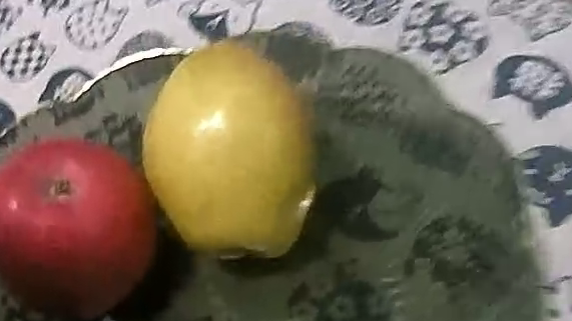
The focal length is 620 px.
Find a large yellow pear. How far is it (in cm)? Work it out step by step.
Location: (230, 123)
Endpoints: (228, 40), (228, 254)
Apparent span = 254 - 40 = 214 px
True span ~ 7.8 cm
Depth = focal length * true span / apparent span = 620 * 7.8 / 214 = 22.6 cm
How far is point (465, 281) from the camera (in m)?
0.214
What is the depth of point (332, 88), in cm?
22.3
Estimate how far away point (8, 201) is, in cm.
20.2
